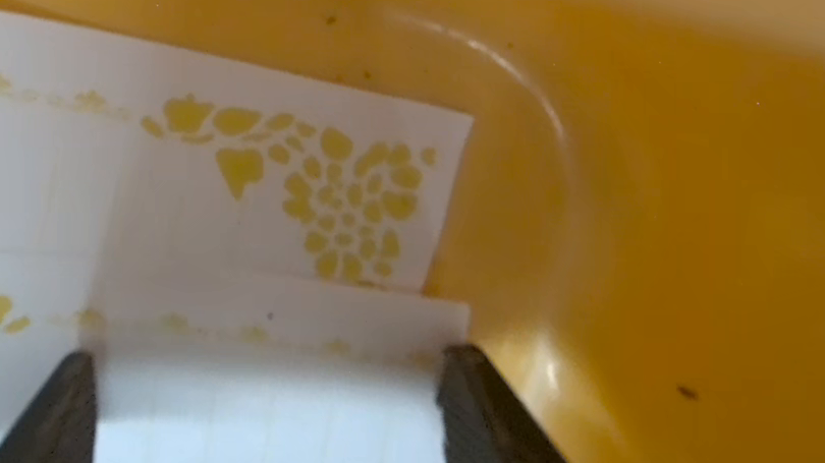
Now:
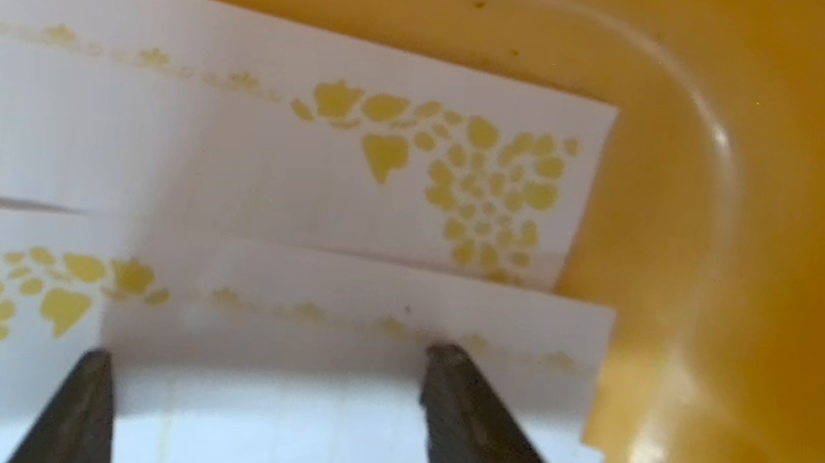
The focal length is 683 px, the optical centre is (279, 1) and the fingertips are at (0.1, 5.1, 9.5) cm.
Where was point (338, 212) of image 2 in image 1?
[196, 228]
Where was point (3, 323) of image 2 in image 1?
out of view
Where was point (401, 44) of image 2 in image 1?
[251, 58]
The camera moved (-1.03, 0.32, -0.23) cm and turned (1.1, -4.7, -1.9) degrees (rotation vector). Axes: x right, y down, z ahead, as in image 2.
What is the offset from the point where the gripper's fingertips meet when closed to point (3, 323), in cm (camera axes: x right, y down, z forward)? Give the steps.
In image 1: out of view, so can't triangulate
Depth: about 9.1 cm
Right of the camera: about -3.7 cm
Down from the camera: about 4.0 cm
From the fingertips = (right, down, depth) - fingertips = (-3.7, 4.0, 9.1) - (0.1, 5.1, 9.5) = (-3.8, -1.1, -0.4) cm
Would closing now pinch that exact spot? maybe
